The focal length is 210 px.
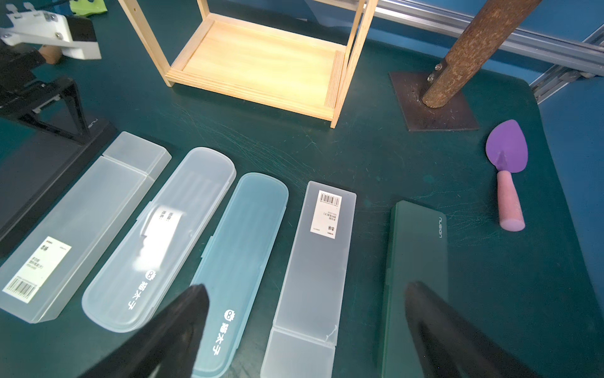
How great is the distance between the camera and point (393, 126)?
400 millimetres

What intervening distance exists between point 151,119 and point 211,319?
1.015 ft

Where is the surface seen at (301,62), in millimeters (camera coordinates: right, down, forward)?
(-1, -211, 413)

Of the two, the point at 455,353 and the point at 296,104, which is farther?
the point at 296,104

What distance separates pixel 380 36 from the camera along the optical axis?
0.50 metres

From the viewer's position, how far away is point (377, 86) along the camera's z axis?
0.44 m

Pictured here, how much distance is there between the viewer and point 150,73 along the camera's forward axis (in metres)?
0.40

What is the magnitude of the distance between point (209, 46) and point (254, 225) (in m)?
0.34

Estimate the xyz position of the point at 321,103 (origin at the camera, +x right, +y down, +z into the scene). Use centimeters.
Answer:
(3.4, -12.4, 37.4)

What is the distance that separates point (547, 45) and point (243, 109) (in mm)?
581

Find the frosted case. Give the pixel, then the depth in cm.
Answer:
(319, 262), 26.6 cm

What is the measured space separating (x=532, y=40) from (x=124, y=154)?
2.407ft

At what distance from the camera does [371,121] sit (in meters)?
0.40

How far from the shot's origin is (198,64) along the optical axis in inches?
15.14

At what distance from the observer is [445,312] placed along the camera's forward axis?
2.86 inches

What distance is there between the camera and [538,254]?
12.59 inches

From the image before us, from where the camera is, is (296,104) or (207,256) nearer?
(207,256)

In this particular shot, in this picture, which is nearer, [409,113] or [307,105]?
[307,105]
